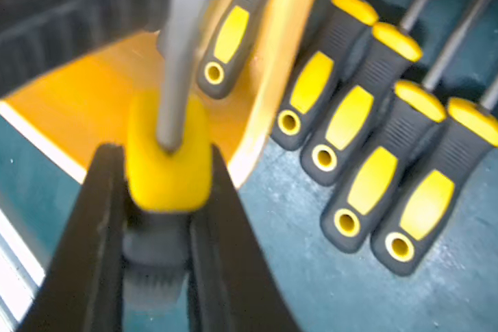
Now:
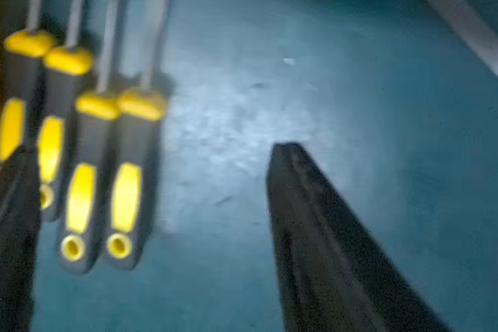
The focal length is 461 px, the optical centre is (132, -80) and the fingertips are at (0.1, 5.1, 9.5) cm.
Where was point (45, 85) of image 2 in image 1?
[365, 55]
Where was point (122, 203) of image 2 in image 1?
[419, 208]
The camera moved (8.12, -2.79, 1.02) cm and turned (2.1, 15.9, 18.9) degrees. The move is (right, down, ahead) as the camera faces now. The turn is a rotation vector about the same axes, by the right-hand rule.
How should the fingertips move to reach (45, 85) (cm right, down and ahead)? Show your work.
Same point in image 1: (365, 55)
Lens distortion: small
Without the rotation = (365, 55) rotated by (-2.1, -15.9, -18.9) degrees = (254, 3)
Disparity in x = 254 − 45 = 209 px
Pixels from centre = 254 − 132 = 122 px
Depth = (focal length × move right − pixels from centre × move ahead) / disparity = (461 × 8.12 − 122 × 1.02) / 209 = (3743.32 − 124.44) / 209 = 3618.88 / 209 = 17.3 cm
Right of the camera ≈ -3.3 cm
Down from the camera ≈ 5.8 cm
Offset = (right, down, depth) − fingertips = (-3.3, 5.8, 17.3) − (0.1, 5.1, 9.5) = (-3.4, 0.7, 7.8) cm
Between the fingers? no
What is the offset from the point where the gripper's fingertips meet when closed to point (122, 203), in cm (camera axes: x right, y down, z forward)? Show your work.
Same point in image 1: (419, 208)
Lens distortion: small
Without the rotation = (419, 208) rotated by (-2.1, -15.9, -18.9) degrees = (337, 113)
Disparity in x = 337 − 122 = 215 px
Pixels from centre = 337 − 132 = 205 px
Depth = (focal length × move right − pixels from centre × move ahead) / disparity = (461 × 8.12 − 205 × 1.02) / 215 = (3743.32 − 209.1) / 215 = 3534.22 / 215 = 16.4 cm
Right of the camera ≈ -0.3 cm
Down from the camera ≈ 9.4 cm
Offset = (right, down, depth) − fingertips = (-0.3, 9.4, 16.4) − (0.1, 5.1, 9.5) = (-0.4, 4.3, 6.9) cm
Between the fingers? no
